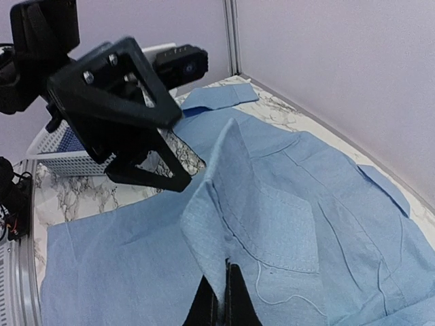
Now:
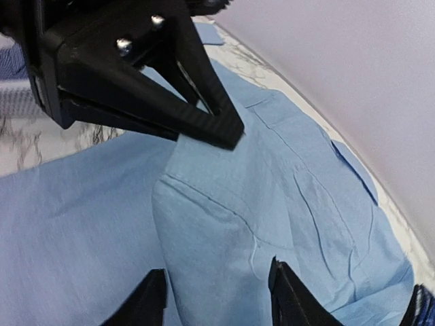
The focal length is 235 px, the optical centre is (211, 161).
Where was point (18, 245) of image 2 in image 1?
[97, 264]
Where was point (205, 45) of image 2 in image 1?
[242, 103]
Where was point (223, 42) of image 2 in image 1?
[259, 97]
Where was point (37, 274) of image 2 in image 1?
[110, 283]
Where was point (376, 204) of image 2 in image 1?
[406, 216]
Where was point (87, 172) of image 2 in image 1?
[152, 213]
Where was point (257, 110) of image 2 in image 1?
[287, 152]
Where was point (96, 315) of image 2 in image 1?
[150, 313]
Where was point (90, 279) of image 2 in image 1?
[149, 287]
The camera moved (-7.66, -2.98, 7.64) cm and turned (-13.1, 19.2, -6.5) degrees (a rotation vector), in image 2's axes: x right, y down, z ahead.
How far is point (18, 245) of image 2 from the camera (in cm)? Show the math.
Same point in image 1: (97, 264)
Lens distortion: too large to triangulate
Estimated depth ≈ 20.6 cm
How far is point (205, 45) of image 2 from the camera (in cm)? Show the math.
Same point in image 1: (242, 103)
Lens distortion: too large to triangulate
Estimated depth ≈ 49.4 cm
